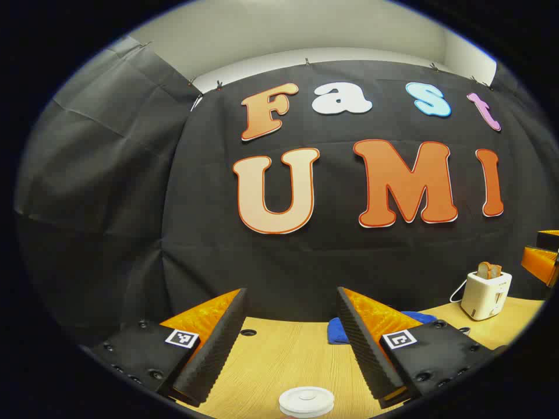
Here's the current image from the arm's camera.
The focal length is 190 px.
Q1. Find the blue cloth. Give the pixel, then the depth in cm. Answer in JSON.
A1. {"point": [337, 330], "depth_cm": 43.6}

